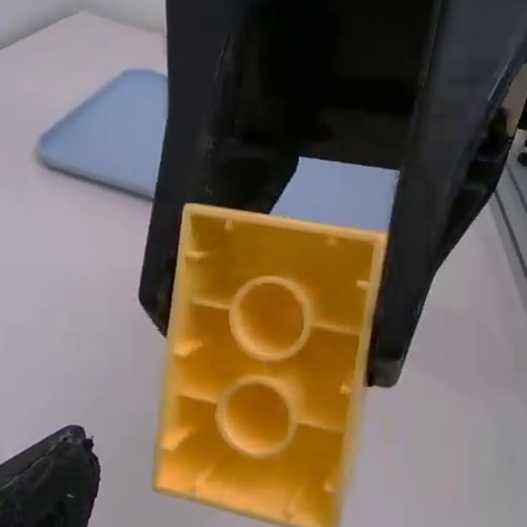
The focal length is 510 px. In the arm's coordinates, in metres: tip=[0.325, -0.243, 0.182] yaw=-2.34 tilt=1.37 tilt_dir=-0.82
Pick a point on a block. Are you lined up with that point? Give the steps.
Block: pixel (262, 369)
Where the gripper would land if it went straight down: (312, 456)
Gap right in the picture ≈ -0.013 m
Gap up in the picture ≈ 0.001 m
Picture right, in the arm's axes = (cos(yaw), sin(yaw)) = (cos(-2.34), sin(-2.34)) = (-0.696, -0.718)
Picture up, in the arm's axes = (-sin(yaw), cos(yaw)) = (0.718, -0.696)
Move = gap right × picture right + gap up × picture up = -0.013 × (-0.696, -0.718) + 0.001 × (0.718, -0.696) = (0.010, 0.009) m
Target = tip + move = (0.325, -0.243) + (0.010, 0.009) = (0.335, -0.234) m
Length of the move = √(0.010² + 0.009²) = 0.013 m
Lined up (within 0.02 m)? 0.013 < 0.02, so yes
